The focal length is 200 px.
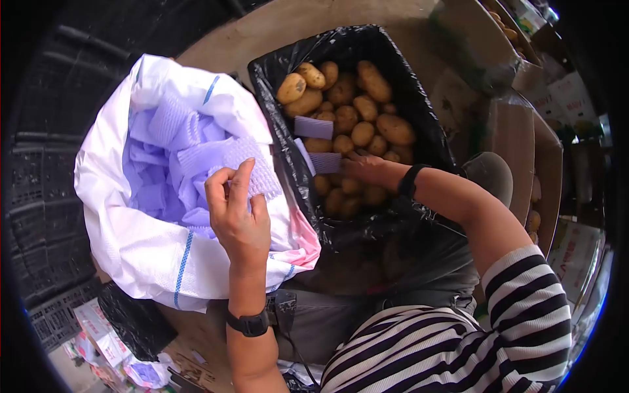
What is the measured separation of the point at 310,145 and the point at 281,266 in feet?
1.048

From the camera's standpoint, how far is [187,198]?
0.327m

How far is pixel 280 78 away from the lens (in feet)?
1.285

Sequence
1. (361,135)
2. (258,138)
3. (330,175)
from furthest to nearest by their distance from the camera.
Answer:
(330,175) > (361,135) > (258,138)

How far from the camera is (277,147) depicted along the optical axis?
39.0 centimetres

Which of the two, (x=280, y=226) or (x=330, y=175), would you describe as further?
(x=330, y=175)

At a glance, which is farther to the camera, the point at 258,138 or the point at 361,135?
the point at 361,135

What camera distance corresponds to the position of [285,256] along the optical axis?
344mm

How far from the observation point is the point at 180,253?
9.43 inches

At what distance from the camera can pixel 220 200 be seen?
0.192 m

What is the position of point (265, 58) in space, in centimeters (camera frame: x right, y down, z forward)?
(-10.8, -33.7, 37.6)

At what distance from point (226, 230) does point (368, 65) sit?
20.29 inches

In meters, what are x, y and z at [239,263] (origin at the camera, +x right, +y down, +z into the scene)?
(-0.083, 0.072, 0.214)

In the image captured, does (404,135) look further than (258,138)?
Yes

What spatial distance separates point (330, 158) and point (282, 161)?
16.7 centimetres

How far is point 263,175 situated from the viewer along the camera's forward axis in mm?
232

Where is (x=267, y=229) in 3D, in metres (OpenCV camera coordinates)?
(-0.051, 0.032, 0.227)

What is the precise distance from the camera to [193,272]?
243mm

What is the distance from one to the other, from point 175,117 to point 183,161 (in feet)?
0.238

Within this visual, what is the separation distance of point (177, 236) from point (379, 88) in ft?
1.786

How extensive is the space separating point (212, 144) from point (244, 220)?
0.171 meters

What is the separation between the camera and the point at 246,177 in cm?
20.2

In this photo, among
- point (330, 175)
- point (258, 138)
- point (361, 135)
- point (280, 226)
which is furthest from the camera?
point (330, 175)
